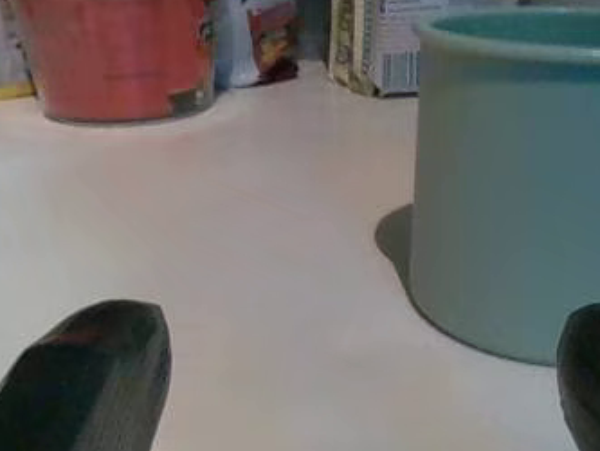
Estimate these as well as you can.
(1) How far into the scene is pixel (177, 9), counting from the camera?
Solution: 40.1cm
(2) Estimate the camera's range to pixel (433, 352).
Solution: 19.2cm
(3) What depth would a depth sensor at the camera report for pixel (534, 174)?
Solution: 16.7cm
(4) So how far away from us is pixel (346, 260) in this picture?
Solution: 24.7cm
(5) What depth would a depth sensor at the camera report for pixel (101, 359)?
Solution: 7.9cm
